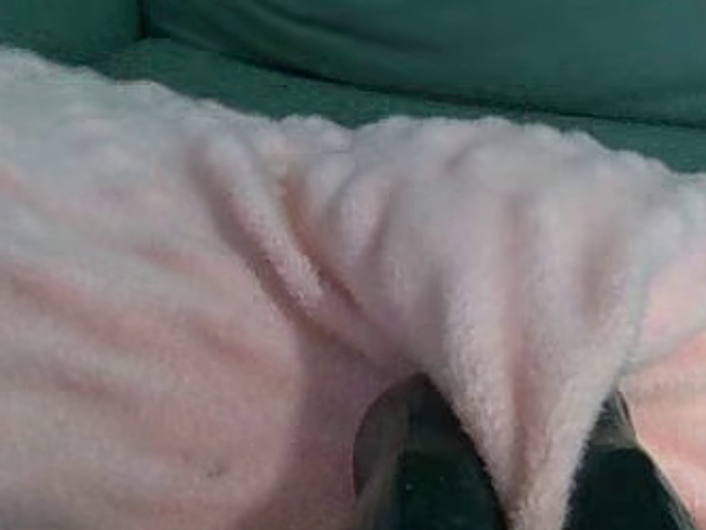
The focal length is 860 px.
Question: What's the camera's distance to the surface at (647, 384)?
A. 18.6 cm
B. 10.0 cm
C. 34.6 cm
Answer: B

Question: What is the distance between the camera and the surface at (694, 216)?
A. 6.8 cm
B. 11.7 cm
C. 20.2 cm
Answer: B

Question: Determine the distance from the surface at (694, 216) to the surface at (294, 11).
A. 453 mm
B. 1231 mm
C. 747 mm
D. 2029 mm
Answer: A

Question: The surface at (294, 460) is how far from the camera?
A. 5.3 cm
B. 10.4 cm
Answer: B

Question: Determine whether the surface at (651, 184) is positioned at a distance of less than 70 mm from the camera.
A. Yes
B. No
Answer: B

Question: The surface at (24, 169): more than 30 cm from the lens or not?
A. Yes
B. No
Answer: B

